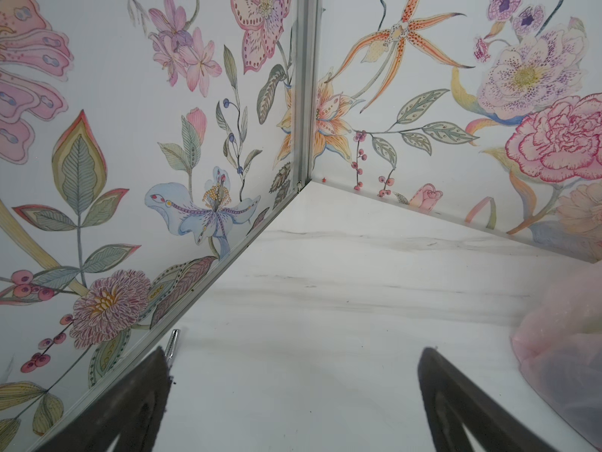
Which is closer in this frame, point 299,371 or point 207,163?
point 299,371

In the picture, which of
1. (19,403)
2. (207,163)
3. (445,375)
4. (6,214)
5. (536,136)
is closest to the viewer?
(445,375)

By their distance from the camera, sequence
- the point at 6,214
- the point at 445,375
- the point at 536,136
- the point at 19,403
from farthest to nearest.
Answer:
the point at 536,136 > the point at 19,403 > the point at 6,214 > the point at 445,375

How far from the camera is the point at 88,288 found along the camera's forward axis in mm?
264

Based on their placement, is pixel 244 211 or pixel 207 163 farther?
pixel 244 211

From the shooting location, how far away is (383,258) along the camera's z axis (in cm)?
40.4

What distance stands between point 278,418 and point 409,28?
0.536 m

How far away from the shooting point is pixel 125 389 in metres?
0.070

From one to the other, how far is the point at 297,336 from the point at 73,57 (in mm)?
328

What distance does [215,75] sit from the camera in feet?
1.079

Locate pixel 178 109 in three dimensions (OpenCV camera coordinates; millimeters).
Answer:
(-147, -132, 298)

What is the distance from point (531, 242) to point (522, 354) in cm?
28.4

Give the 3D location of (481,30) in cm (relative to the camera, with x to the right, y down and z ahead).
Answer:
(26.7, -27.1, 37.6)

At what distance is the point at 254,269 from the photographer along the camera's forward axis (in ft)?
1.234

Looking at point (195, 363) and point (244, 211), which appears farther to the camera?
point (244, 211)

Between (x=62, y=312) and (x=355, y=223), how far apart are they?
0.414 meters

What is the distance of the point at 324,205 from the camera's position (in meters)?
0.511

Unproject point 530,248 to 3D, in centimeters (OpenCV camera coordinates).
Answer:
(38.8, 3.4, 43.9)

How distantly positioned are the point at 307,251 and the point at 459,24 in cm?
39.8

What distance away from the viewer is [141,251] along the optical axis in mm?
309

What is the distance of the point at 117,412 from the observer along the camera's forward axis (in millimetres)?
65

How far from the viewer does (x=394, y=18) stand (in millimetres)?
411

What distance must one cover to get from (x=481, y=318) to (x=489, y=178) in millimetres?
259
